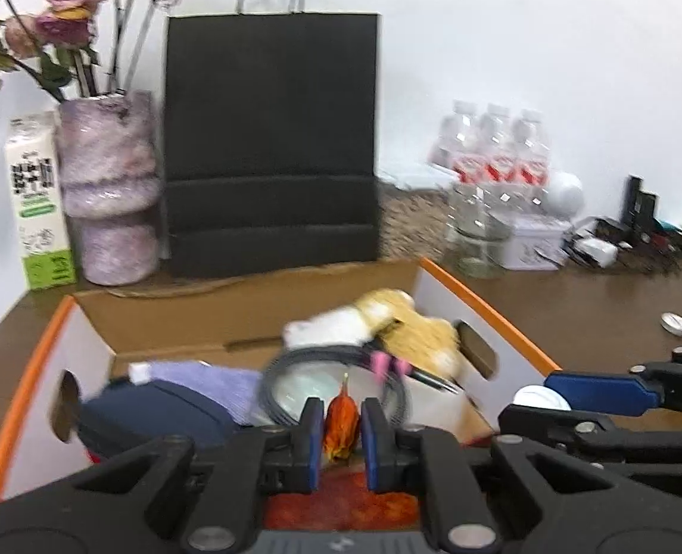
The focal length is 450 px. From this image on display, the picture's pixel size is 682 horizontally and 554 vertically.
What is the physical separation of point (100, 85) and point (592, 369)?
61.0 centimetres

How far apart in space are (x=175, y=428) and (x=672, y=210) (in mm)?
1033

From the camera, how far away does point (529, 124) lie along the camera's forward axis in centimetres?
63.3

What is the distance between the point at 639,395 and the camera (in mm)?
156

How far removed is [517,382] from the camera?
28.3 centimetres

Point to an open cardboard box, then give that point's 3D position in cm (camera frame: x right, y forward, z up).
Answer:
[491, 312], at (11.3, 32.0, -2.6)

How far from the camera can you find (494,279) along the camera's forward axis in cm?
56.3

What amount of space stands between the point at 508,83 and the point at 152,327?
0.61 m

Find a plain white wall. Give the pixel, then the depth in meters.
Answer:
(557,20), 0.591 meters

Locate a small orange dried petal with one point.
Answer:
(341, 425)

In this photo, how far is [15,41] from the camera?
0.38 meters

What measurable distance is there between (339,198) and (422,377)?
1.034ft

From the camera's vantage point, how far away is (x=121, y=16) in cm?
37.8

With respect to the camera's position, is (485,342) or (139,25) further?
(139,25)

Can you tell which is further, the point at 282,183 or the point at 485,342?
the point at 282,183

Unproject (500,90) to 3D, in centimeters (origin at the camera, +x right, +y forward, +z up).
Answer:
(24.9, 62.8, 29.7)

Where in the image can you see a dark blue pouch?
(152,425)

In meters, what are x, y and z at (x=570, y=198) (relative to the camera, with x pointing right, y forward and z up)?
(0.371, 0.649, 0.131)

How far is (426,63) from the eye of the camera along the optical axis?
0.60 m

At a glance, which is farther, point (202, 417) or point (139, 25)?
point (139, 25)

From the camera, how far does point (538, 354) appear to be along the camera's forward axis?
0.27m
